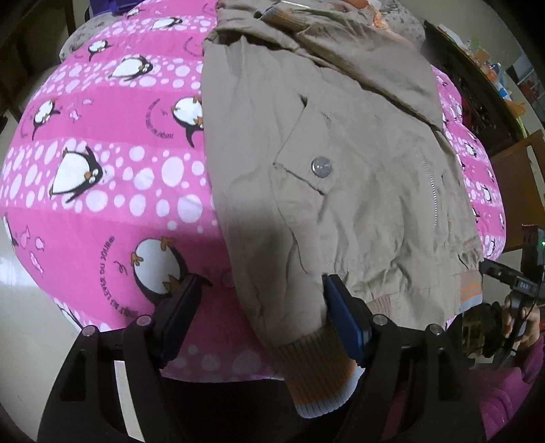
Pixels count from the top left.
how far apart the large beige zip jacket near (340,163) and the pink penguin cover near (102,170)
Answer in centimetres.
Approximately 20.2 cm.
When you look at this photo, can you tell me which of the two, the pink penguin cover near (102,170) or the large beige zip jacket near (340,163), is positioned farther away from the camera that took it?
The large beige zip jacket.
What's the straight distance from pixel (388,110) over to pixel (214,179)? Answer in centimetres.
Approximately 27.3 cm.
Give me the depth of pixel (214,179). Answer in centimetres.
Approximately 13.9 cm.
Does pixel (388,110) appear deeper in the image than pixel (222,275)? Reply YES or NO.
YES.
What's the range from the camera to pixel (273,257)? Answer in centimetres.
Approximately 12.0 cm.
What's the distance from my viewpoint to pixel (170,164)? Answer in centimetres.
Approximately 14.9 cm.
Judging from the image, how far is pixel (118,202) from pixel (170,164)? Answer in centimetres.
Approximately 5.1 cm.
